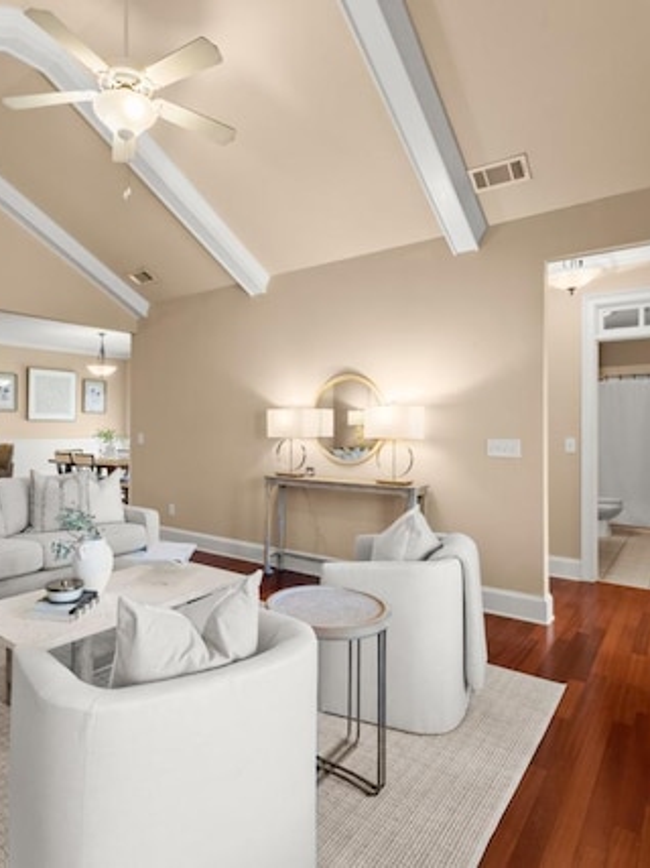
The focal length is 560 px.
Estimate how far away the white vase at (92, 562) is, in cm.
259.2
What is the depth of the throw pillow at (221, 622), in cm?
150.0
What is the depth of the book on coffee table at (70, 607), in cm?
244.8
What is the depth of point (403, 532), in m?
2.627
